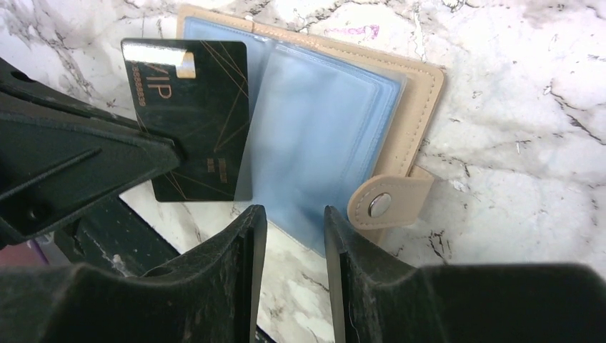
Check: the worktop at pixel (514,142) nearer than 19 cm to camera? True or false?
True.
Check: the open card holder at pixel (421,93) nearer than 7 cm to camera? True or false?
False.
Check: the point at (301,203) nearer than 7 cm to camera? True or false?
False.
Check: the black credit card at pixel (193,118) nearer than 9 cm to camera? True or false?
False.
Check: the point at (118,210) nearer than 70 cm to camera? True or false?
True.
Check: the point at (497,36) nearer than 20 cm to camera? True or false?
True.
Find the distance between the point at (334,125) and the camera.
~14.3 cm.
